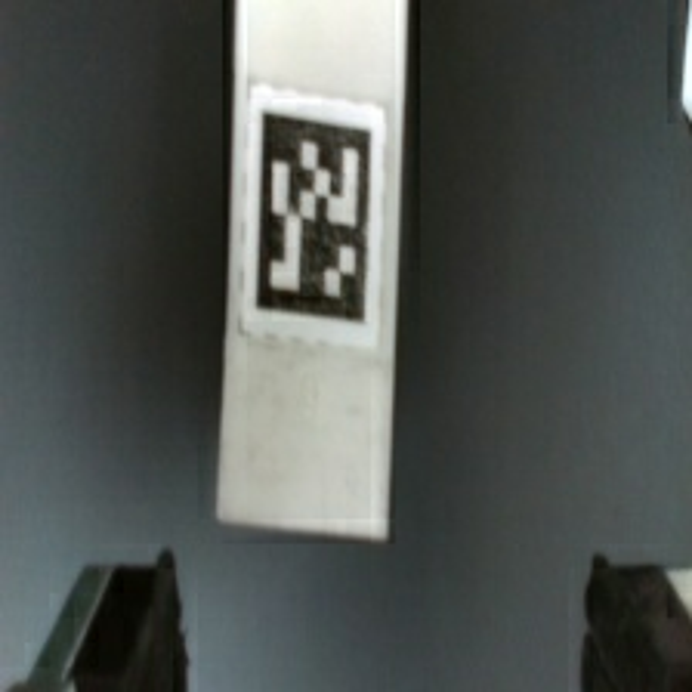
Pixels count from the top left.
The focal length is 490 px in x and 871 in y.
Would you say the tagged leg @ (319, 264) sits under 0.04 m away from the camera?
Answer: no
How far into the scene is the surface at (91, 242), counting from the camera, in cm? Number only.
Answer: 11.4
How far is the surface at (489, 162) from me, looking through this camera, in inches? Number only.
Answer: 4.8
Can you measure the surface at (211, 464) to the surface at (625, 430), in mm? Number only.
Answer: 102
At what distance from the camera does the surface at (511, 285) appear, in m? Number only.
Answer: 0.121
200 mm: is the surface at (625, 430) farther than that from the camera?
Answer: no
